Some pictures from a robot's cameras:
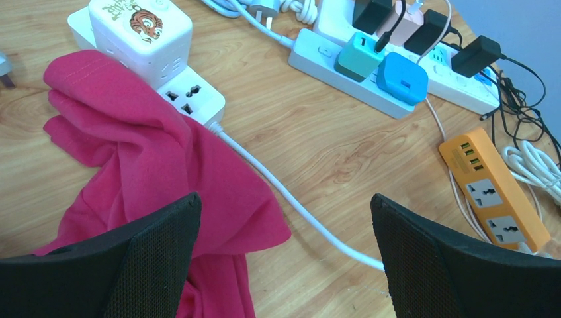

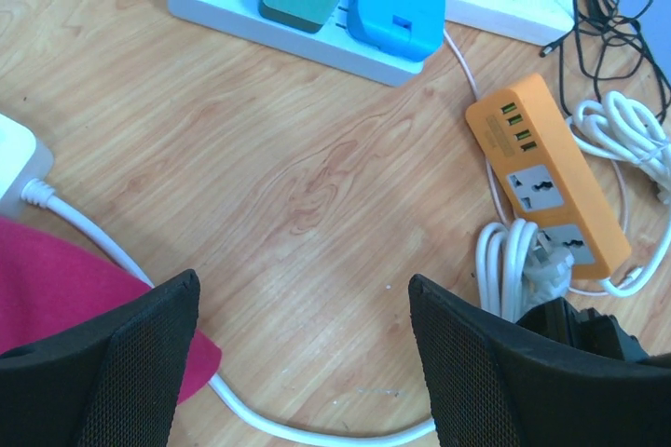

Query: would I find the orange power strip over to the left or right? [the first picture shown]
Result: right
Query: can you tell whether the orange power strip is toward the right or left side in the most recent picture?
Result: right
